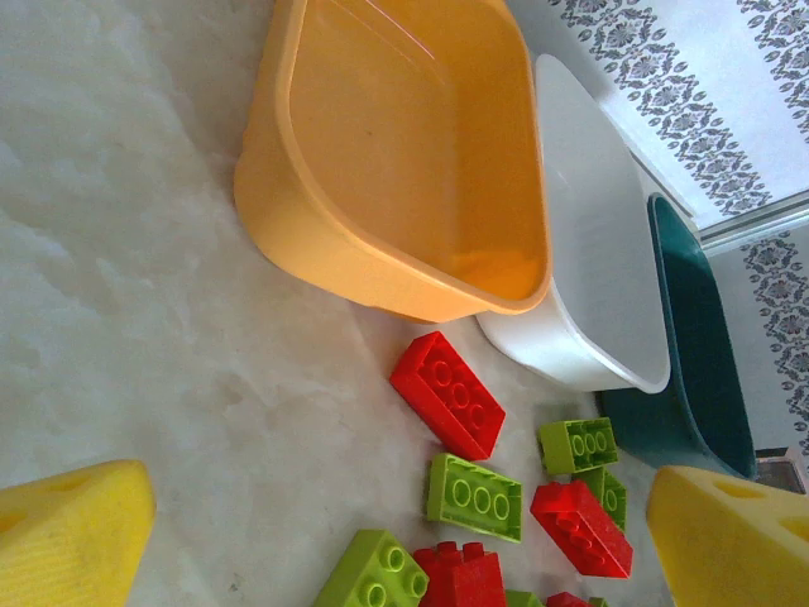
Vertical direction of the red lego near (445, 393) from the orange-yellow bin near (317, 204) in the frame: down
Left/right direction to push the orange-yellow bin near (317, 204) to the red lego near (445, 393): right.
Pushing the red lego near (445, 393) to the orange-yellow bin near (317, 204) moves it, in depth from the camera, closer
